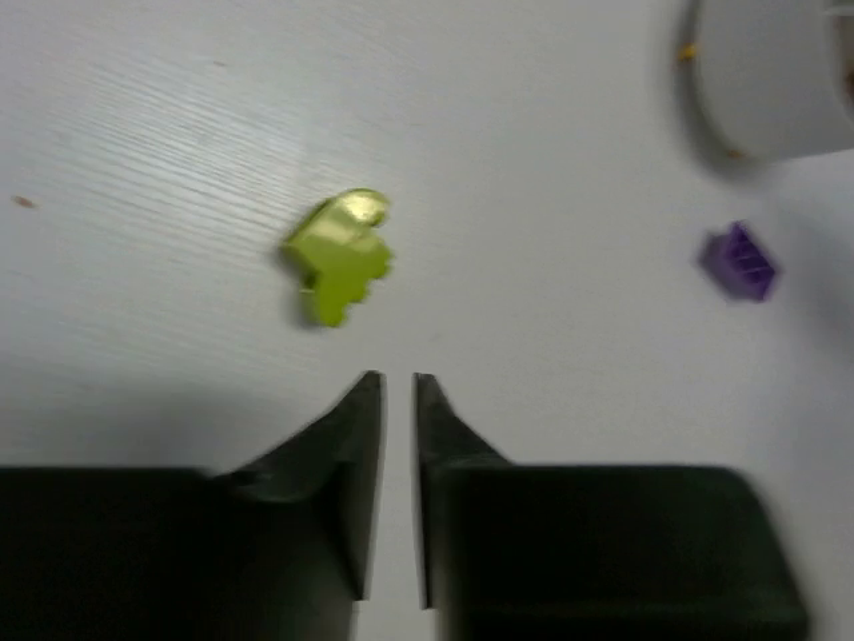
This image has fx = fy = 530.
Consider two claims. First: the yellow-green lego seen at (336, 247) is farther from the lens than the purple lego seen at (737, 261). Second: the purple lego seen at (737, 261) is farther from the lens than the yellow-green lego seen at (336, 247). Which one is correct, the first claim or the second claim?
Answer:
The second claim.
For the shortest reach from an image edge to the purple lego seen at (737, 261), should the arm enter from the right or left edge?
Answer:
Right.
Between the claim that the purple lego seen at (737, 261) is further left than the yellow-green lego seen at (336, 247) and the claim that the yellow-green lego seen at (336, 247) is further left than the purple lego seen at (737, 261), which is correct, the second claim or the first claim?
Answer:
The second claim.
